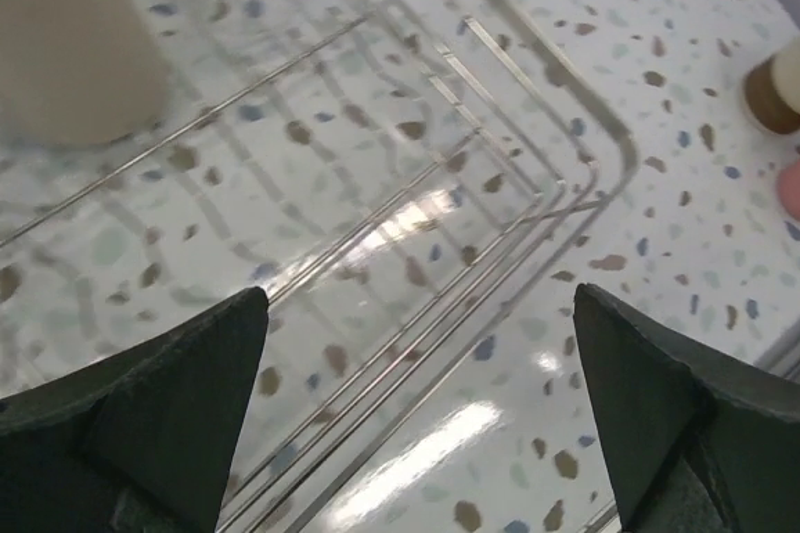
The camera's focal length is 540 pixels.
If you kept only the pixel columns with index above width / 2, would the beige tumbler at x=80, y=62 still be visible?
no
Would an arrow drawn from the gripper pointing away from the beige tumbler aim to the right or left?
right
